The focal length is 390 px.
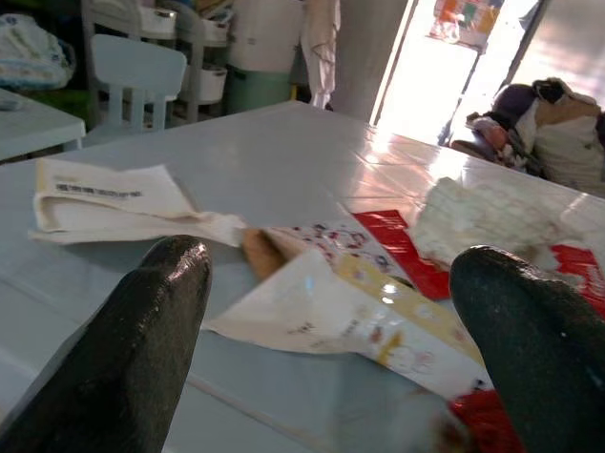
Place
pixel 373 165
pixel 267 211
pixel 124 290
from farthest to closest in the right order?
pixel 373 165, pixel 267 211, pixel 124 290

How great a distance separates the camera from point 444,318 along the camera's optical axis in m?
0.221

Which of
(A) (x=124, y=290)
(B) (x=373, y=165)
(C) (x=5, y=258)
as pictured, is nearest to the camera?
(A) (x=124, y=290)

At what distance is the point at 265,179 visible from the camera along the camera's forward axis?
429 mm

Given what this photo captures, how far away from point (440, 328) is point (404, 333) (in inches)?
0.80

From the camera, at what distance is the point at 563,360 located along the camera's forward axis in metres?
0.064

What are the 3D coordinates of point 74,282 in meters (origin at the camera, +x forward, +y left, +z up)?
(0.225, 0.132, -0.033)

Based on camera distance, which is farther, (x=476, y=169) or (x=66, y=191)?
(x=476, y=169)

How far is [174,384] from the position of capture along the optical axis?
76 millimetres

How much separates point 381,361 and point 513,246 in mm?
187

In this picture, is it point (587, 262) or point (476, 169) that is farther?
point (476, 169)

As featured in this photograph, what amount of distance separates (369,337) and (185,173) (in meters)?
0.256

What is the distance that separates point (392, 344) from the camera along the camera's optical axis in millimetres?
222

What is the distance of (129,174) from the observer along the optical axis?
1.106 feet

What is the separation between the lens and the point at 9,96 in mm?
1158

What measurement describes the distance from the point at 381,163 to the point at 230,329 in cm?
44.4

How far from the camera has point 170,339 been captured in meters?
0.073

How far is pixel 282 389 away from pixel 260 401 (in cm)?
1.4

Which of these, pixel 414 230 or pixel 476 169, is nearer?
pixel 414 230

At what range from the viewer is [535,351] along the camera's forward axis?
0.070m

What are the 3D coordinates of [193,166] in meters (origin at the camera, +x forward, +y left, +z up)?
(0.409, 0.115, 0.064)

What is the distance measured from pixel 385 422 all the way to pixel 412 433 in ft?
0.045

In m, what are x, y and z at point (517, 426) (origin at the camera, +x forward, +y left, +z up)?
(0.077, -0.043, -0.040)
